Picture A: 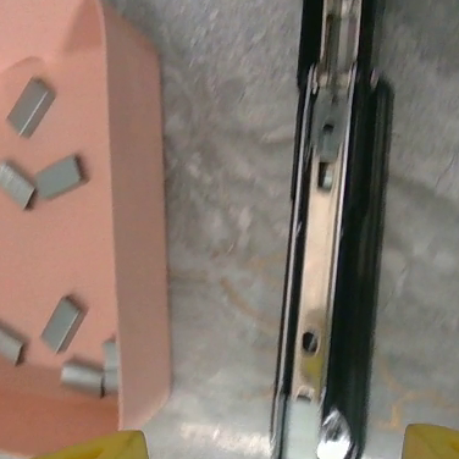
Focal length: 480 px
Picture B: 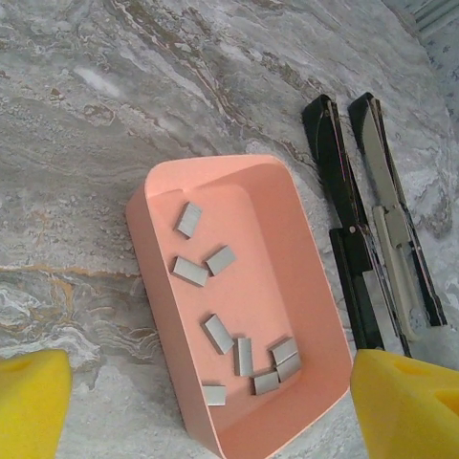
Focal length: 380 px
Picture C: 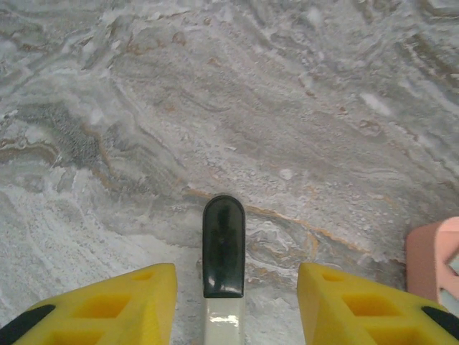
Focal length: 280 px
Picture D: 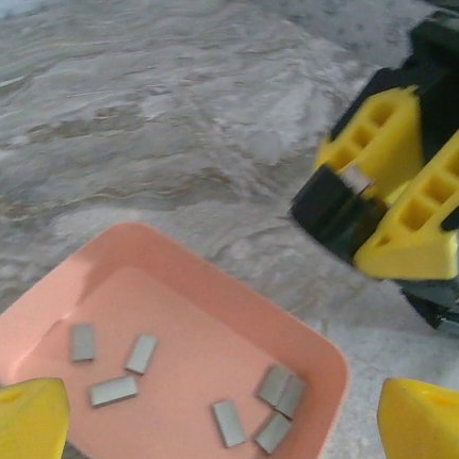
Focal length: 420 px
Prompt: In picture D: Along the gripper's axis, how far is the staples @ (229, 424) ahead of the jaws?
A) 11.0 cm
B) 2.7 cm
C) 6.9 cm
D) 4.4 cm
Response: A)

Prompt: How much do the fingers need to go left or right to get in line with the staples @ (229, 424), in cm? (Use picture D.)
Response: Right: 0.5 cm

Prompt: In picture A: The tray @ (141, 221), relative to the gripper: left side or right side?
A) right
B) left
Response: B)

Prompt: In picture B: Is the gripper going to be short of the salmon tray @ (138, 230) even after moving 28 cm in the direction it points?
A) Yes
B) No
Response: B)

